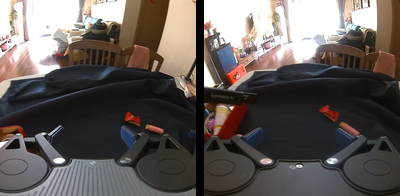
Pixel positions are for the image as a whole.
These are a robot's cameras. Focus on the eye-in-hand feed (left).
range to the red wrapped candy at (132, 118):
0.302 metres
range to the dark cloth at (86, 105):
0.315 metres
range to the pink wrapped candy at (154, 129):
0.288 metres
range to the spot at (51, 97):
0.346 metres
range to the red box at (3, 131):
0.188 metres
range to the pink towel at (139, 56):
0.871 metres
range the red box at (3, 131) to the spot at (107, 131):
0.264 metres
